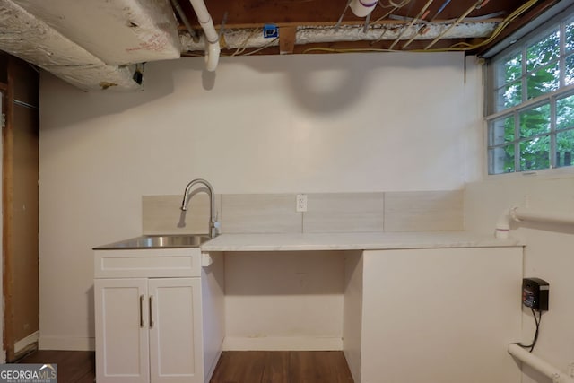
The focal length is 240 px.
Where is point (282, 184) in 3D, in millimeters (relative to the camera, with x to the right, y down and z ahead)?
(-37, -54, 1847)

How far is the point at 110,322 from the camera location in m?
1.37

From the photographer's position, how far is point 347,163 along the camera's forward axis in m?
1.84

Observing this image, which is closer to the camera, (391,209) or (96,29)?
(96,29)

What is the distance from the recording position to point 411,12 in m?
1.53

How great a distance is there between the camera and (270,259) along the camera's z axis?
1.84 metres

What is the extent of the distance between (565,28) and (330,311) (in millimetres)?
2208

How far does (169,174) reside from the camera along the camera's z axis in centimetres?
185

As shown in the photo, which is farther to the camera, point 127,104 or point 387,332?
point 127,104

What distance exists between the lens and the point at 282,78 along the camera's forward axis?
1843 millimetres

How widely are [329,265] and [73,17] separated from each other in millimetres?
2016

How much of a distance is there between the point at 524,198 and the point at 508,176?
1.13 feet

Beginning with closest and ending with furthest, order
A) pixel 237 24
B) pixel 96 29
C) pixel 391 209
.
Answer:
1. pixel 96 29
2. pixel 237 24
3. pixel 391 209

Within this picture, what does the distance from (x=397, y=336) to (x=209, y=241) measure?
1.21 m

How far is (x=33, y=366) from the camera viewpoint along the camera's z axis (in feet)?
4.95

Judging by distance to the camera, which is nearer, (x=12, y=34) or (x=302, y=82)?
(x=12, y=34)

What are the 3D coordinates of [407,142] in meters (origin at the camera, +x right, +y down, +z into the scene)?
(0.91, -0.37, 1.84)

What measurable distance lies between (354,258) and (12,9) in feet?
6.86

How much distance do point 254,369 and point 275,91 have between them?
1.93 meters

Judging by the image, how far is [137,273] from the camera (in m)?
1.36

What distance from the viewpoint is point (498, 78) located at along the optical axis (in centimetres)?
177

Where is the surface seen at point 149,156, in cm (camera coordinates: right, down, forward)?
(-104, -26, 185)

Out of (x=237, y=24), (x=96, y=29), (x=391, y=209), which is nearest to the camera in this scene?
(x=96, y=29)
